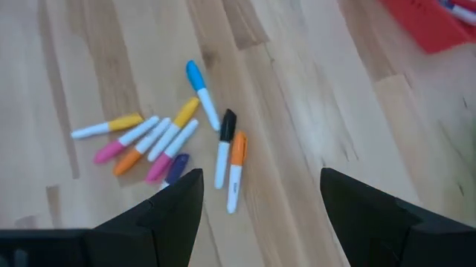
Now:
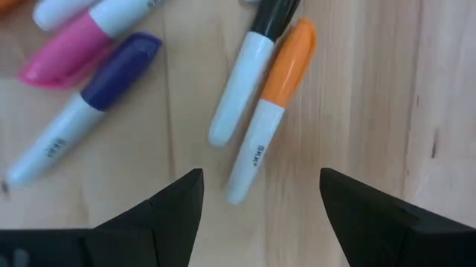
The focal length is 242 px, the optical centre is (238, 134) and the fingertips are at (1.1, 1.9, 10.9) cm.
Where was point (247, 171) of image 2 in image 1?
[232, 195]
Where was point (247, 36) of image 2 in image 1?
[219, 143]
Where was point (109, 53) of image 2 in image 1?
[172, 163]
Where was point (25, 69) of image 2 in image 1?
[146, 176]
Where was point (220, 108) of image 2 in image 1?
[216, 172]
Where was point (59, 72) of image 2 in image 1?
[157, 174]
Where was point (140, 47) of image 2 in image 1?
[182, 159]
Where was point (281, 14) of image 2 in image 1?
[229, 132]
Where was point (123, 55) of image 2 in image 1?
[176, 163]
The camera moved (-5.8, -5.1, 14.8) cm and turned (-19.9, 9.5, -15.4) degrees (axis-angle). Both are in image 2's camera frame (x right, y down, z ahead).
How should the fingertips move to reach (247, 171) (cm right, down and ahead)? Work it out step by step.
Match in image 1: (232, 195)
Lens distortion: small
Corrected for the turn = (232, 195) rotated by (19.9, -9.5, 15.4) degrees = (187, 102)
Parallax in y = 102 - 171 = -69 px
Pixels from centre = 102 - 134 = -32 px
Depth = (focal length * move down - pixels from centre * move ahead) / parallax = (242 * (-5.1) - (-32) * 14.8) / (-69) = (-1234.2 - (-473.6)) / (-69) = -760.6 / (-69) = 11.0 cm
Right of the camera = (x - centre x) * depth / focal length = (247 - 238) * 11.0 / 242 = 0.4 cm
Down from the camera = (y - centre y) * depth / focal length = (171 - 134) * 11.0 / 242 = 1.7 cm
Offset = (right, down, depth) - fingertips = (0.4, 1.7, 11.0) - (1.1, 1.9, 10.9) = (-0.7, -0.2, 0.1) cm
Between the fingers? yes
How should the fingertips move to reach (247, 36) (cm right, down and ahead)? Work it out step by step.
Match in image 1: (219, 143)
Lens distortion: small
Corrected for the turn = (219, 143) rotated by (19.9, -9.5, 15.4) degrees = (186, 45)
Parallax in x = 186 - 247 = -61 px
Pixels from centre = 186 - 238 = -52 px
Depth = (focal length * move right - pixels from centre * move ahead) / parallax = (242 * (-5.8) - (-52) * 14.8) / (-61) = (-1403.6 - (-769.6)) / (-61) = -634 / (-61) = 10.4 cm
Right of the camera = (x - centre x) * depth / focal length = (247 - 238) * 10.4 / 242 = 0.4 cm
Down from the camera = (y - centre y) * depth / focal length = (36 - 134) * 10.4 / 242 = -4.2 cm
Offset = (right, down, depth) - fingertips = (0.4, -4.2, 10.4) - (1.1, 1.9, 10.9) = (-0.7, -6.1, -0.5) cm
Between the fingers? no
